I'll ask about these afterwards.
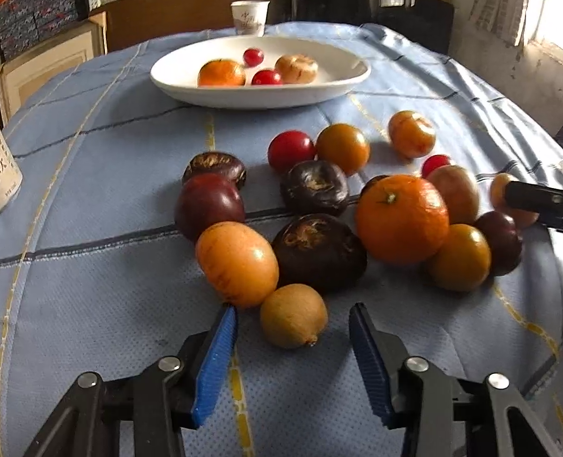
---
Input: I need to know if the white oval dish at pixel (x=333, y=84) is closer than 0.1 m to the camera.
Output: nope
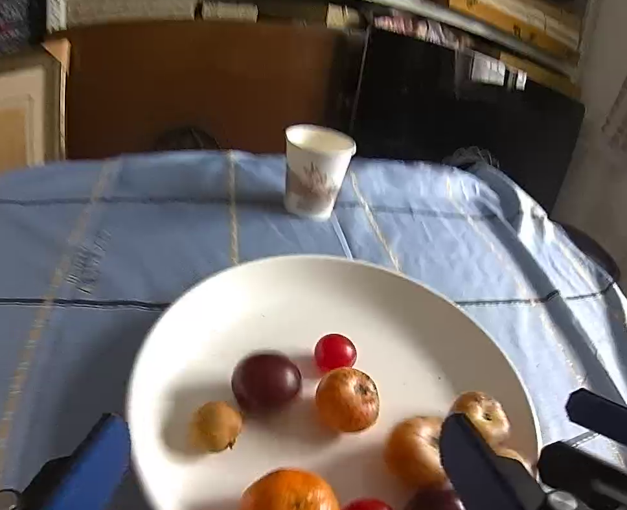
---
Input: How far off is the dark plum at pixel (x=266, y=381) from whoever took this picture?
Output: 0.212 m
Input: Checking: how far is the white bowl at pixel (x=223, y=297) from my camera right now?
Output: 0.271 m
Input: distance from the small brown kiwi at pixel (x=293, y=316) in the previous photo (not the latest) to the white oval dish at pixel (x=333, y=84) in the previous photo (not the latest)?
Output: 0.203 m
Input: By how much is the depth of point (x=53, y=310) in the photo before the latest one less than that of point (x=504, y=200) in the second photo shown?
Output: 0.456 m
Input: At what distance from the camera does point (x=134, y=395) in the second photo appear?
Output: 0.184 m
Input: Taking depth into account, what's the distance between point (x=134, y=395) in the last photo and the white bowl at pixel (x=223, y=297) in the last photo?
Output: 0.101 m
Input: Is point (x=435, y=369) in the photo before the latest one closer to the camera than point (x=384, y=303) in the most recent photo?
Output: yep
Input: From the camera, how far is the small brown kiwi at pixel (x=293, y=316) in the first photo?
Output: 0.108 m
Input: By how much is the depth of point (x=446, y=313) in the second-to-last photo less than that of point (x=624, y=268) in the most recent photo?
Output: 1.091 m
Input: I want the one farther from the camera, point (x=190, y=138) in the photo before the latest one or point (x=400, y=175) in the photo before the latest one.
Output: point (x=190, y=138) in the photo before the latest one
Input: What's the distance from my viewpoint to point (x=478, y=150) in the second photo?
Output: 1.293 m
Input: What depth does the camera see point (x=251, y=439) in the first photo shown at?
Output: 0.090 m
